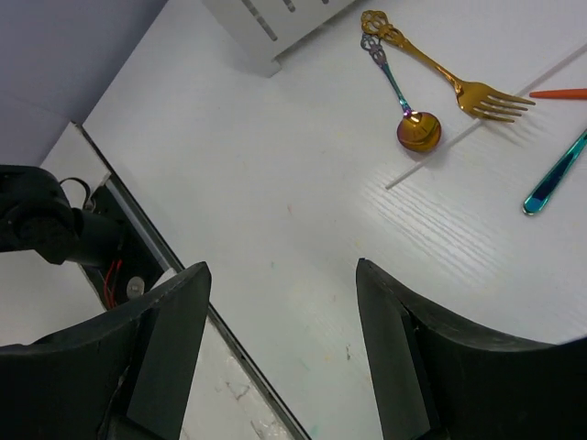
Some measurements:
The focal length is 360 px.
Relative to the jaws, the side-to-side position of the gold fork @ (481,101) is 6.2 in to the right.
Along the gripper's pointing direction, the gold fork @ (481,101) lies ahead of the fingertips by 7.0 in.
